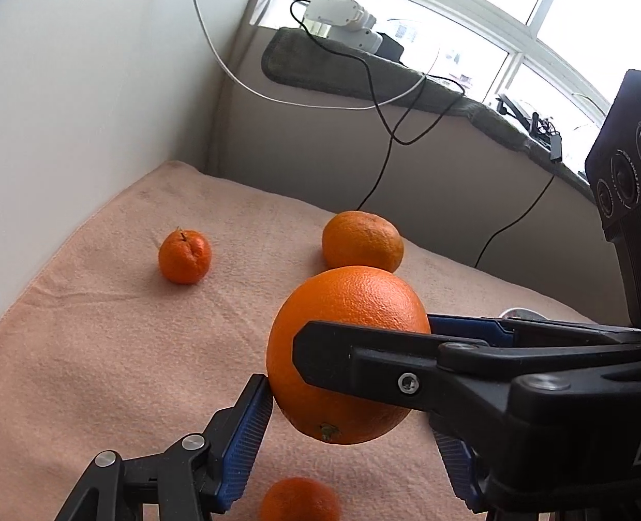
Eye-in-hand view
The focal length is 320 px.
Input: Is the spot at (608, 194) set back farther from the camera than the spot at (216, 288)? Answer yes or no.
Output: No
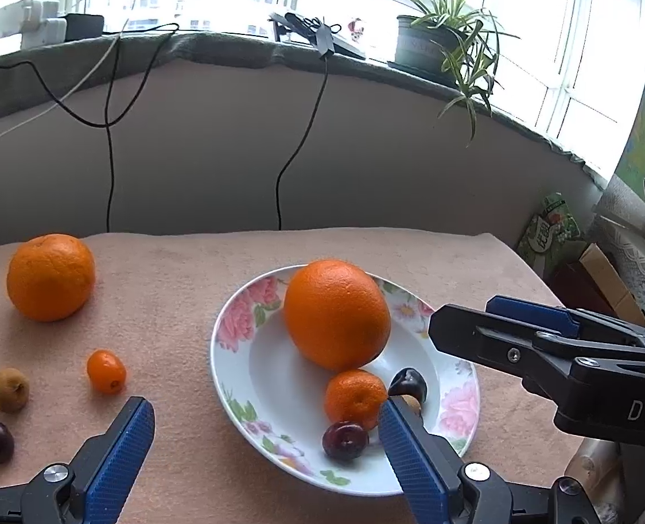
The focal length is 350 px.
Input: Is the spot at (174, 242) set back farther from the camera than the spot at (449, 480)? Answer yes or no.
Output: Yes
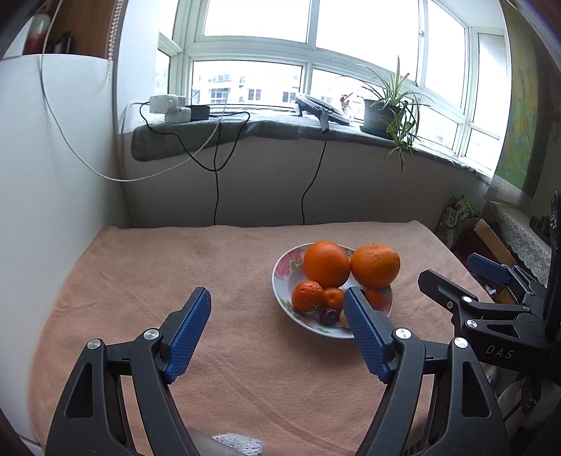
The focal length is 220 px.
Input: Is the spot at (147, 190) set back farther from the camera than the spot at (292, 97)? Answer yes or no.
Output: No
